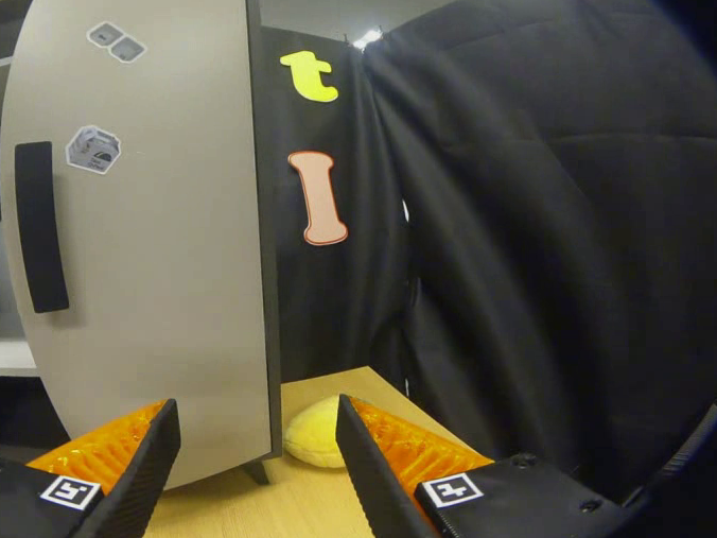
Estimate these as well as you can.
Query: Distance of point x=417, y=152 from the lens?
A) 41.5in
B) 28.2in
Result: A
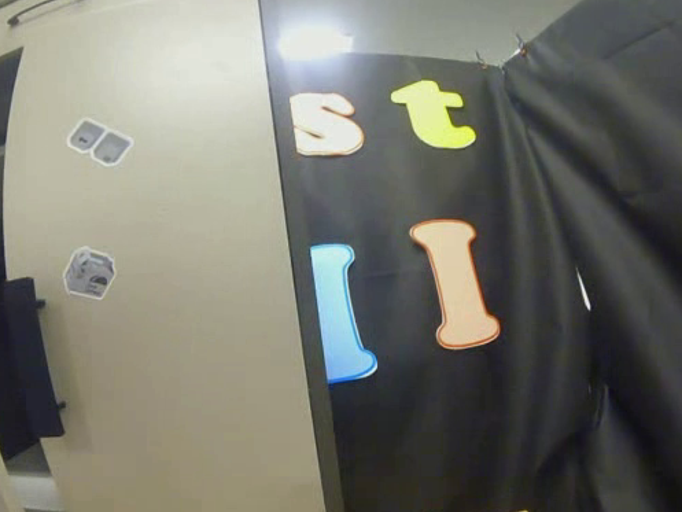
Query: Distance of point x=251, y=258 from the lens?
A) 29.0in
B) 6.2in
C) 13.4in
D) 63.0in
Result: C
